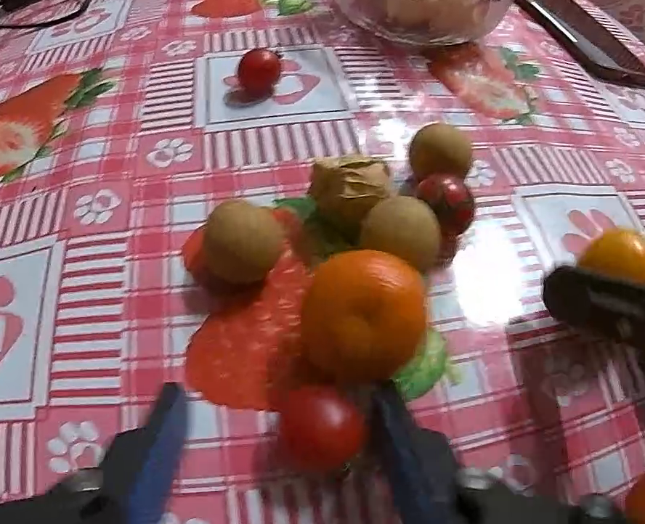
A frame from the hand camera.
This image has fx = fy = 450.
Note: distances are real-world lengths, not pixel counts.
Euclidean distance the point at [14, 340] to the point at [568, 19]: 414 millimeters
less depth (the point at [113, 9] vs the point at [487, 494]): The point at [487, 494]
range to the point at [614, 508]: 65 millimeters
the point at [568, 19] depth: 284 millimeters
the point at [306, 61] distance from viewpoint: 221 millimeters
the point at [14, 340] depth: 125 millimeters
d(the point at [306, 61], the point at [113, 9]): 166 millimeters
the point at [378, 236] distance from lens: 133 millimeters
